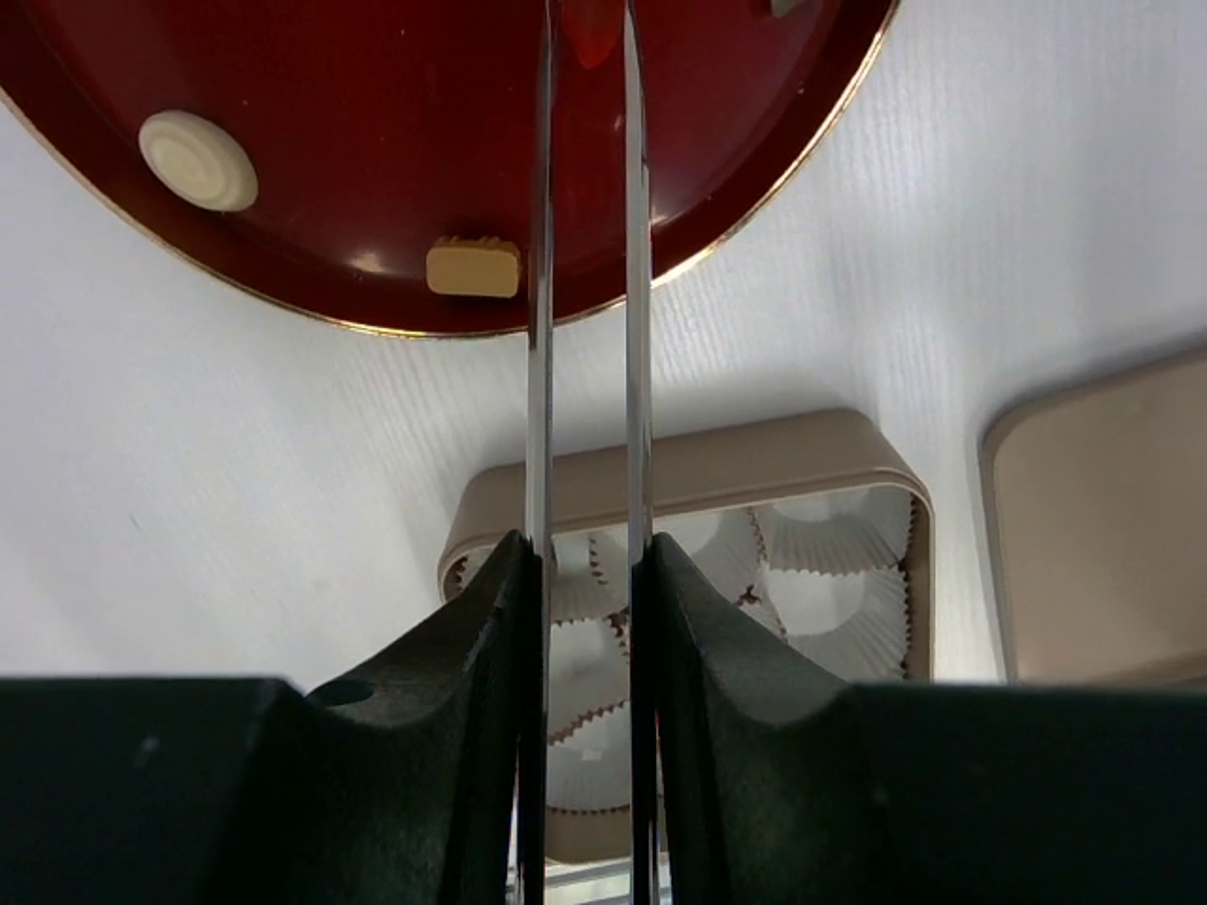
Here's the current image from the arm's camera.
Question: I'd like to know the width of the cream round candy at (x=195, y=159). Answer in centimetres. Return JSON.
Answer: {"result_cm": 2.7}

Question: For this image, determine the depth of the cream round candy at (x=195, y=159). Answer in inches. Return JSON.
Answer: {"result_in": 9.7}

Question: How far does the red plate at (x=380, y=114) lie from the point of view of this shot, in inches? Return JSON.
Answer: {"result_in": 9.9}

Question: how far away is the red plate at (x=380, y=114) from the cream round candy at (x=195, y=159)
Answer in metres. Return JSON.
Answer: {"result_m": 0.063}

